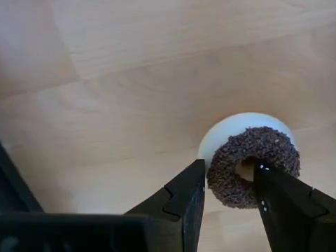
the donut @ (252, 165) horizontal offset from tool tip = right 1.3 centimeters
